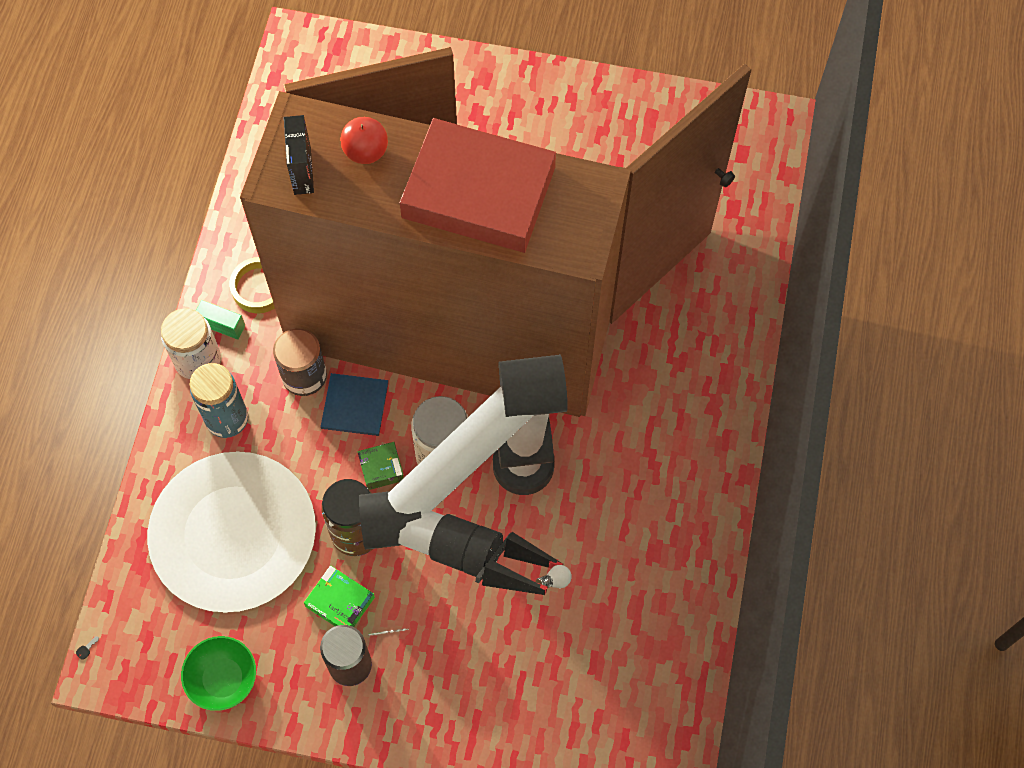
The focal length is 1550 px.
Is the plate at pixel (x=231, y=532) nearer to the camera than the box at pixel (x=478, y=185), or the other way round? the box
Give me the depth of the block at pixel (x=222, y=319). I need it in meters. 2.54m
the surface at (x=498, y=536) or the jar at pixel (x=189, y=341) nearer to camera the surface at (x=498, y=536)
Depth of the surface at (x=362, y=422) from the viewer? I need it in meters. 2.51m
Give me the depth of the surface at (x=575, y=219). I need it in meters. 2.11m
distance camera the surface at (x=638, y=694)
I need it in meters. 2.35m
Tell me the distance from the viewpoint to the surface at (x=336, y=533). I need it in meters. 2.33m
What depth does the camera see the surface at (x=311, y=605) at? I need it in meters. 2.37m
